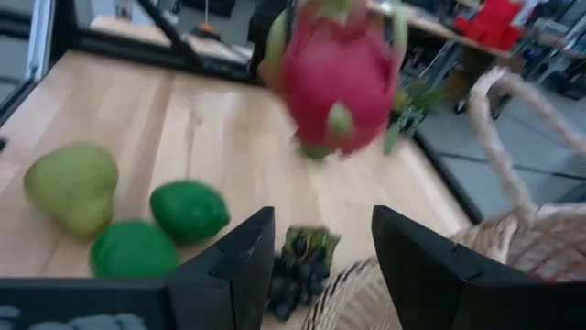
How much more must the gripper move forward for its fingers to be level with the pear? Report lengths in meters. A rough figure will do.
The pear is 0.16 metres ahead.
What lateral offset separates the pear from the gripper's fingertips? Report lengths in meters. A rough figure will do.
Around 0.22 metres left.
